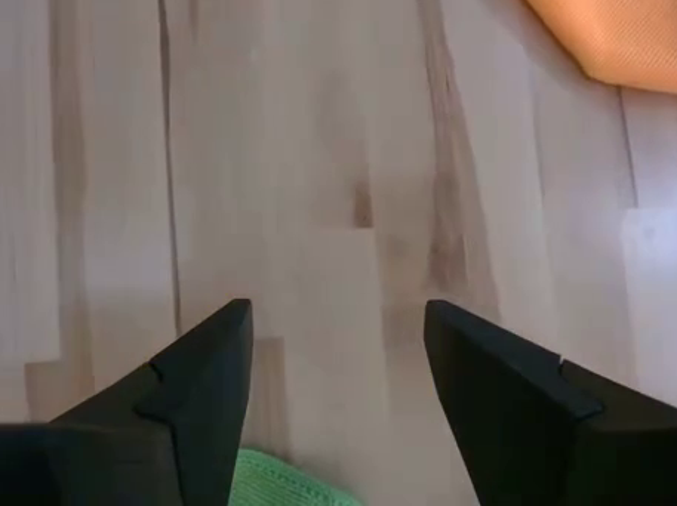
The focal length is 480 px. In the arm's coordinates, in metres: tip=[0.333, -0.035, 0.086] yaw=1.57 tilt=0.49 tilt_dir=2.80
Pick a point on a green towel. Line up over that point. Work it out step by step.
Green towel: at (270, 484)
Going straight down, the gripper lands at: (291, 305)
Error right in the image ≈ -0.009 m
Error up in the image ≈ -0.069 m
Image right, in the arm's axes = (cos(yaw), sin(yaw)) = (cos(1.57), sin(1.57)) = (0.001, 1.000)
Image up, in the arm's axes = (-sin(yaw), cos(yaw)) = (-1.000, 0.001)
Move = error right × image right + error up × image up = -0.009 × (0.001, 1.000) + (-0.069) × (-1.000, 0.001) = (0.069, -0.009) m
Goal = tip + move = (0.333, -0.035) + (0.069, -0.009) = (0.402, -0.044) m
Length of the move = √(0.069² + (-0.009)²) = 0.070 m
Lined up before moving (within 0.02 m)? 0.070 ≥ 0.02, so no
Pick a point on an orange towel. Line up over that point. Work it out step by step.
Orange towel: at (674, 33)
Going straight down, the gripper lands at: (291, 305)
Error right in the image ≈ 0.190 m
Error up in the image ≈ 0.134 m
Image right, in the arm's axes = (cos(yaw), sin(yaw)) = (cos(1.57), sin(1.57)) = (0.001, 1.000)
Image up, in the arm's axes = (-sin(yaw), cos(yaw)) = (-1.000, 0.001)
Move = error right × image right + error up × image up = 0.190 × (0.001, 1.000) + 0.134 × (-1.000, 0.001) = (-0.134, 0.190) m
Goal = tip + move = (0.333, -0.035) + (-0.134, 0.190) = (0.199, 0.155) m
Length of the move = √((-0.134)² + 0.190²) = 0.232 m
Lined up before moving (within 0.02 m)? 0.232 ≥ 0.02, so no
